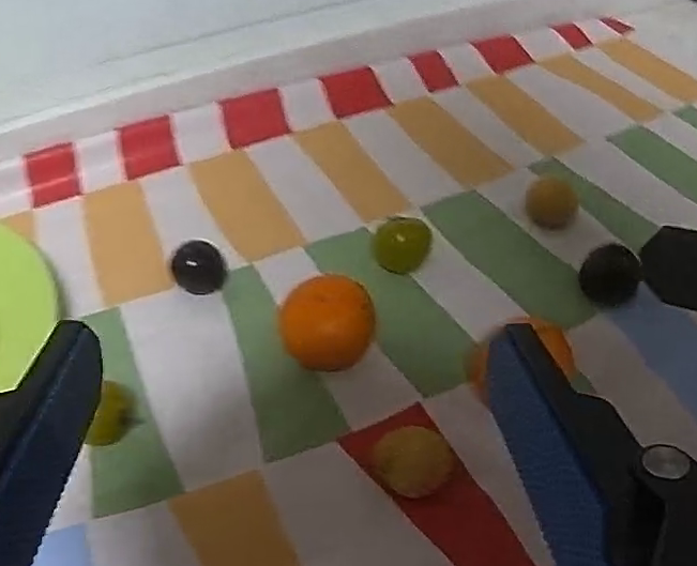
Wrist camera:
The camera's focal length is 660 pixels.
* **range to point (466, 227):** 35 centimeters
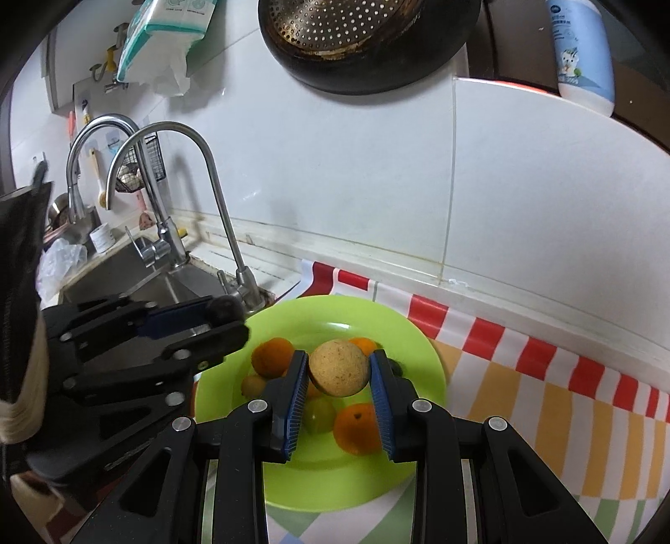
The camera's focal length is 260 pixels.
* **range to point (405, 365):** 22 centimeters
